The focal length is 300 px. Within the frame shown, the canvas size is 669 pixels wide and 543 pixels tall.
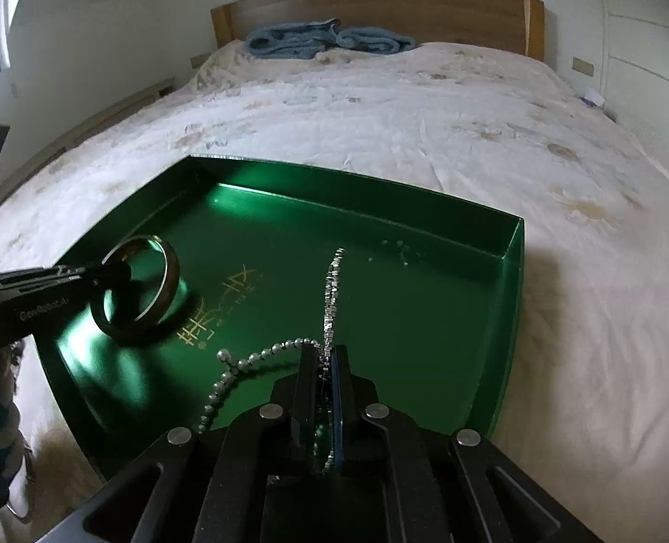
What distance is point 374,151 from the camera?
28.3 centimetres

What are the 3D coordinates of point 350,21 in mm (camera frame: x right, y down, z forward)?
(94, -1249, 1086)

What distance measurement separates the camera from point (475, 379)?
11.8 centimetres

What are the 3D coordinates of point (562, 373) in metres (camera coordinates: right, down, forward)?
(0.112, 0.049, 0.107)

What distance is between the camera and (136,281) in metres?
0.17

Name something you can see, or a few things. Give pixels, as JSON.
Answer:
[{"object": "beaded chain", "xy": [264, 354]}, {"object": "green tray", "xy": [506, 285]}]

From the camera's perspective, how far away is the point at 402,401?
0.12m

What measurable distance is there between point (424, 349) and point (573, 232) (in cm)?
16.2

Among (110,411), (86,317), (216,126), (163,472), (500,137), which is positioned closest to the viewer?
(163,472)

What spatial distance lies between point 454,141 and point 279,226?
0.751 feet

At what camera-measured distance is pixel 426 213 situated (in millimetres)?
178

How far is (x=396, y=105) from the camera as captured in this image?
0.42 m

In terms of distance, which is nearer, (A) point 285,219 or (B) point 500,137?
(A) point 285,219

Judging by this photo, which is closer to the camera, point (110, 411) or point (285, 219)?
point (110, 411)

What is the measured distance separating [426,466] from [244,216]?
0.21m

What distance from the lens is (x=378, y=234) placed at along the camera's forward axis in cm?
19.1

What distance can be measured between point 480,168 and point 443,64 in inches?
35.66

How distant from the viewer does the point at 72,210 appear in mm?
309
